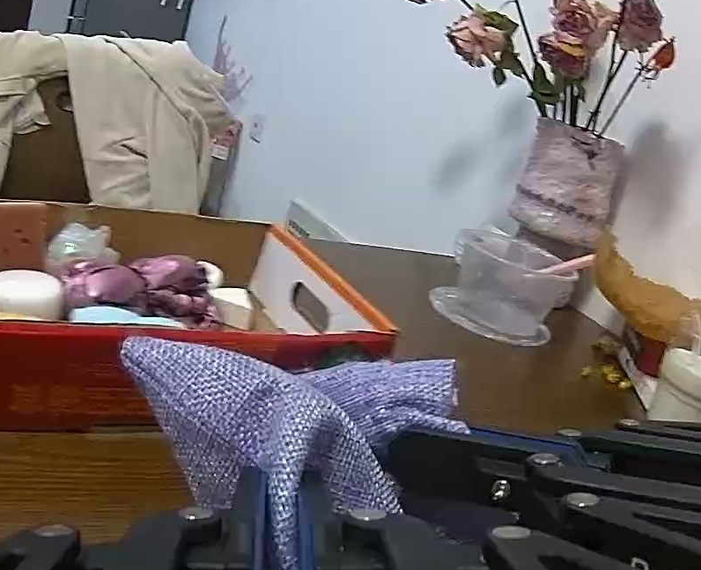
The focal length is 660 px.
Less than 0.071 m from the camera: is that where point (x=196, y=382) is? -> No.
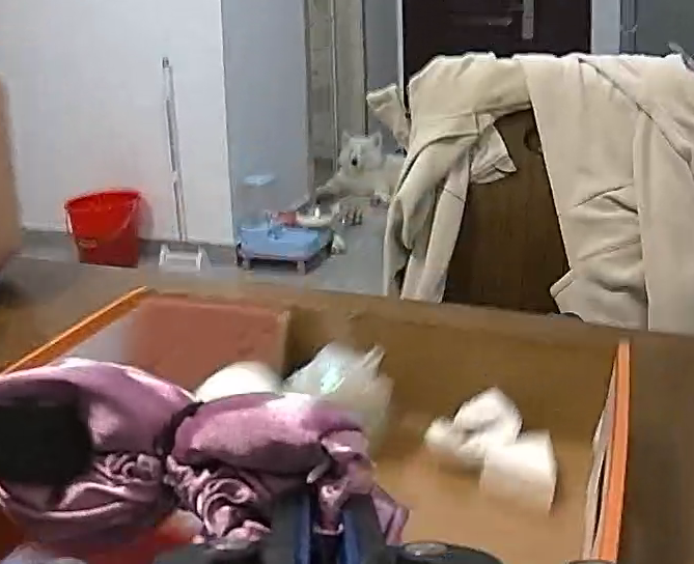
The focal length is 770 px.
Less than 0.48 m from the camera: is that where point (x=619, y=198) is? -> No.
